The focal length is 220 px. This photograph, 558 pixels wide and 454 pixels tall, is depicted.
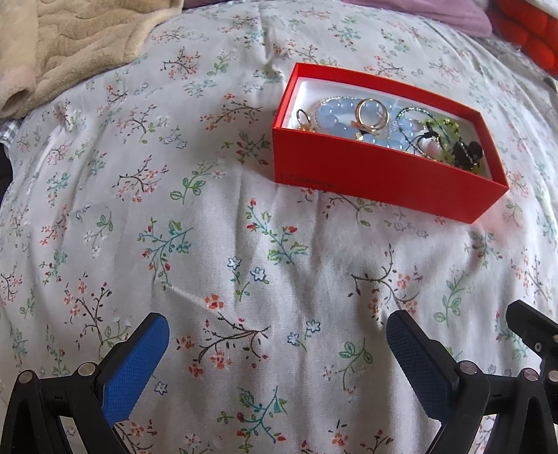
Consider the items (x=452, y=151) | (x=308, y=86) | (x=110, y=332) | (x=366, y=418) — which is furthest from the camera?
(x=308, y=86)

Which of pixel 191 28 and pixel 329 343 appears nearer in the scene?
pixel 329 343

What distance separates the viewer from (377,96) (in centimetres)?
18.4

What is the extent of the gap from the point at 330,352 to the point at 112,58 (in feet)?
1.551

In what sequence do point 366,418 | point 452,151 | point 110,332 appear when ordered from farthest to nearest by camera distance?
1. point 452,151
2. point 110,332
3. point 366,418

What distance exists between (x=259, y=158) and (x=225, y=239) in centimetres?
7.5

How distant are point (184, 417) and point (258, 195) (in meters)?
0.163

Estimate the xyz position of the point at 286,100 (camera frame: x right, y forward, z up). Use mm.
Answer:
(5, 166, 98)

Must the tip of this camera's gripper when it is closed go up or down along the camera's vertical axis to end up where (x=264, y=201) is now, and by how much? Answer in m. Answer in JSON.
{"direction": "up", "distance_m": 0.059}

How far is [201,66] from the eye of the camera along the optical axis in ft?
0.888

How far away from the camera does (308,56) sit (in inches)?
10.60

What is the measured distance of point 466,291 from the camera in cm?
15.2

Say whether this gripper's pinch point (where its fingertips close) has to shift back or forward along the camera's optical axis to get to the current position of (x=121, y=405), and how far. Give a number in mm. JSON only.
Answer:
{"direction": "back", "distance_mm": 74}

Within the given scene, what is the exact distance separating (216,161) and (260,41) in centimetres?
21.8

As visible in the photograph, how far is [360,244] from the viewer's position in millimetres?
169

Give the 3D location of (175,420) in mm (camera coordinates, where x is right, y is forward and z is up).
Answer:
(-64, 115, -115)

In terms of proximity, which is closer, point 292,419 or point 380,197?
point 292,419

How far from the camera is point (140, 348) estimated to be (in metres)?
0.078

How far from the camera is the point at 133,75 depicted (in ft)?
0.890

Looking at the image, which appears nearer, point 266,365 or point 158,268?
point 266,365

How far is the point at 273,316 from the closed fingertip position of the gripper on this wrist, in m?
0.024

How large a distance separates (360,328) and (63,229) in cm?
27.8

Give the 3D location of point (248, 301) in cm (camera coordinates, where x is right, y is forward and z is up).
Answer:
(-1.9, 15.2, -4.2)

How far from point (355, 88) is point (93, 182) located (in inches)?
10.53

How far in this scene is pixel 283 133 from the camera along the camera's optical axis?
14.9 cm

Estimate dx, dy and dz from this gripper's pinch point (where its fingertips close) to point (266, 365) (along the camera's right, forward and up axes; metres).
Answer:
(-0.008, 0.004, -0.042)

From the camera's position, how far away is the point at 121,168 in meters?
0.206
